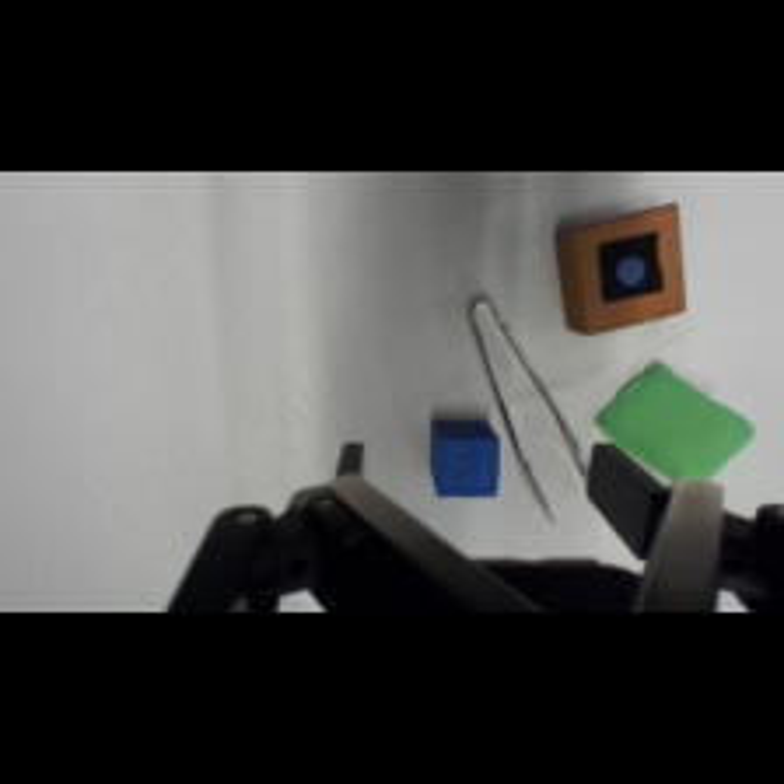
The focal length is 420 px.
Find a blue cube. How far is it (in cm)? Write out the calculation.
Pixel: (467, 456)
Edge pixels: (432, 458), (498, 458)
Size in pixels = 498 - 432 = 66 px
Physical size: about 6.0 cm
Distance from the camera = focal length * physical size / size in pixels = 420 * 6.0 / 66 = 38.2 cm
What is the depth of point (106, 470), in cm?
43.3
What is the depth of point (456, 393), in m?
0.42
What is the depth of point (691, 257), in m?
0.39
